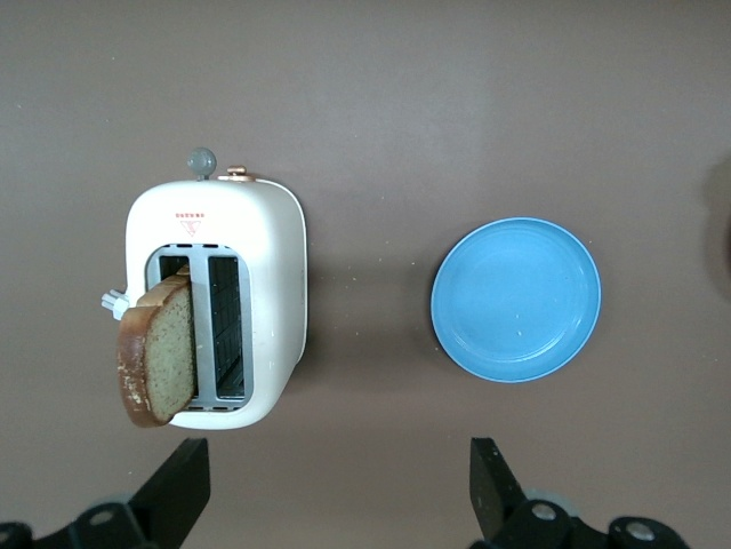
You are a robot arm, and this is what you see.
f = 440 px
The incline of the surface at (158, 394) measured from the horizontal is 90 deg.
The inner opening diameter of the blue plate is 7.4 inches.
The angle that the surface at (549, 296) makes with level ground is 3 deg.
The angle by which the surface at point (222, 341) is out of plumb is 1 deg.
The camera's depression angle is 79 deg.
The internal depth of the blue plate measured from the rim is 0.6 inches.
